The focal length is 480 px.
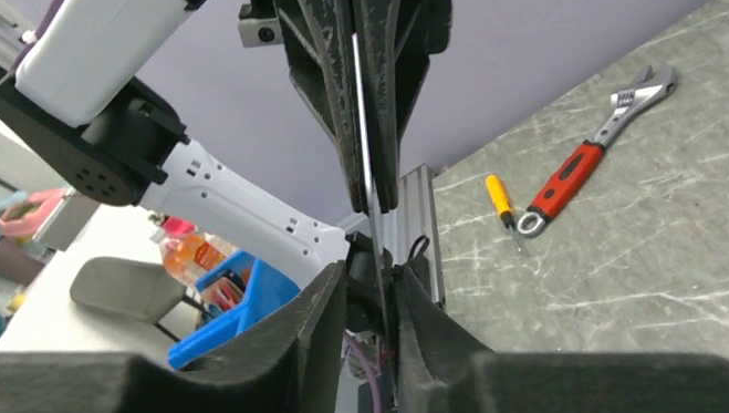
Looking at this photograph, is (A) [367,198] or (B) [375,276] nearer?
(A) [367,198]

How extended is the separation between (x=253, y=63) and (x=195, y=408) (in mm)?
690

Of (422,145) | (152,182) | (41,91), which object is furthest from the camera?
(422,145)

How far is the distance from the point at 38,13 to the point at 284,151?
38.3cm

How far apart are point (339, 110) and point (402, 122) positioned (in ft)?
0.119

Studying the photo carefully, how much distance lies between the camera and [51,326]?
2.341 metres

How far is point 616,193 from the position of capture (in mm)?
495

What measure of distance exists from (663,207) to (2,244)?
10.178 ft

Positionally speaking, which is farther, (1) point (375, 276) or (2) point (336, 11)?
(1) point (375, 276)

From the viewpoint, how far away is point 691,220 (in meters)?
0.419

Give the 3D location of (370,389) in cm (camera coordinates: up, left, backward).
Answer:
(-22.0, -0.7, -57.4)

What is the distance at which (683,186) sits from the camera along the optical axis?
446 mm

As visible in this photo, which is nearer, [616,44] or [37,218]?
[616,44]

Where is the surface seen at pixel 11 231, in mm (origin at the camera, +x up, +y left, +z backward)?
(-138, 1898, -2643)

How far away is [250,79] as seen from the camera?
70.0 cm

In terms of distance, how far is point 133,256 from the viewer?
2740 millimetres

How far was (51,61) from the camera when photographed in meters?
0.338

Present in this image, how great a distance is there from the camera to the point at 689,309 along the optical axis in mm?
377

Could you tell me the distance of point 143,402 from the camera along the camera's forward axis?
0.037 metres

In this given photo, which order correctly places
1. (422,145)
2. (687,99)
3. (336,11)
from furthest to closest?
(422,145) > (687,99) > (336,11)

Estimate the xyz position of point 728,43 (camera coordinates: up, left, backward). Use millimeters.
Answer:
(178, -399, -506)

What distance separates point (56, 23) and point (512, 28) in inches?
20.62

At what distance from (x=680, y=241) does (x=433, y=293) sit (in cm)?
27.9
